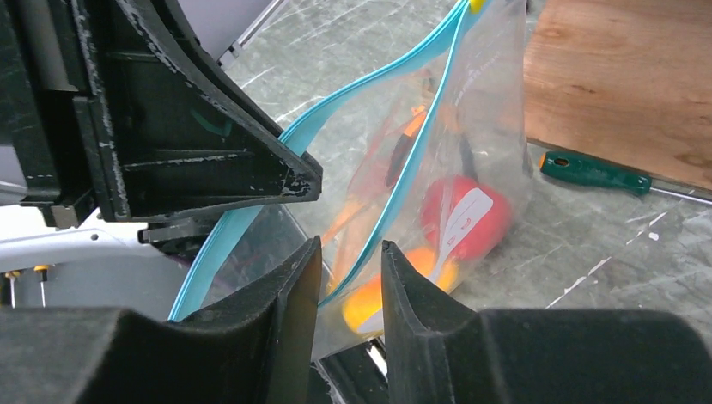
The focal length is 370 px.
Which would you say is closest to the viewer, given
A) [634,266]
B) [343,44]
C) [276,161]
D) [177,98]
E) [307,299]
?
[307,299]

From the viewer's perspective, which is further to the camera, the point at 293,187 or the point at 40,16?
the point at 293,187

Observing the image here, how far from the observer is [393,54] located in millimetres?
441

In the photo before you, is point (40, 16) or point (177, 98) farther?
point (177, 98)

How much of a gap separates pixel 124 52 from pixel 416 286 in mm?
125

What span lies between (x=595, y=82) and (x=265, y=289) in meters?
0.371

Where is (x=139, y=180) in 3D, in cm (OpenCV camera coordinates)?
(-8.6, -0.9, 15.0)

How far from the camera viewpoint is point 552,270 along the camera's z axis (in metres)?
0.336

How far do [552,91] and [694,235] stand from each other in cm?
17.0

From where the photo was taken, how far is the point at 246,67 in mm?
533

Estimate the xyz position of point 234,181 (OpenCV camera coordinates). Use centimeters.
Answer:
(-5.4, -0.9, 16.5)

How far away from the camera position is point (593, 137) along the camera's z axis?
13.02 inches

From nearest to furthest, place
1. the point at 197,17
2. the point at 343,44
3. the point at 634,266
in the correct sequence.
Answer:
the point at 634,266 < the point at 343,44 < the point at 197,17

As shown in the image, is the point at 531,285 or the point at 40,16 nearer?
the point at 40,16

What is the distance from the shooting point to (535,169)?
0.357m

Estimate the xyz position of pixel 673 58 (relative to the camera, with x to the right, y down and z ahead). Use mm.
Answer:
(278, -126, 316)

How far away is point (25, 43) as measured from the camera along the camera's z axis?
0.370ft

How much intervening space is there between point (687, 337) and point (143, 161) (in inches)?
6.40

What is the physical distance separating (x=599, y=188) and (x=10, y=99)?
1.288 ft

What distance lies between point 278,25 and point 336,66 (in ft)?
0.413

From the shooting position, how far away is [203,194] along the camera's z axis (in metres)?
0.164

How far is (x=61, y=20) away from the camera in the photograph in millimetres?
113

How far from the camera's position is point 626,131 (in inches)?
12.64
